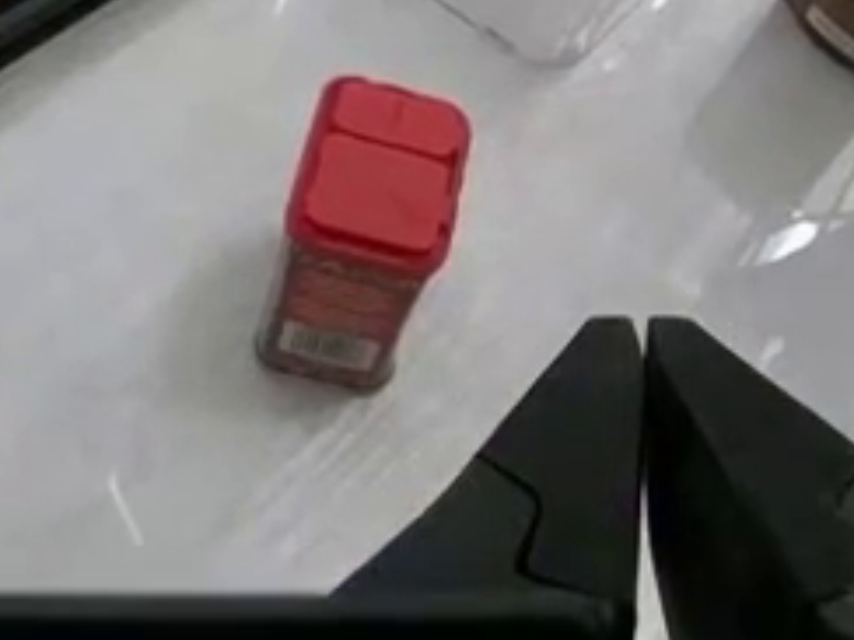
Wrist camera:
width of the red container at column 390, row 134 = 45mm
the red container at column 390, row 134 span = 98mm
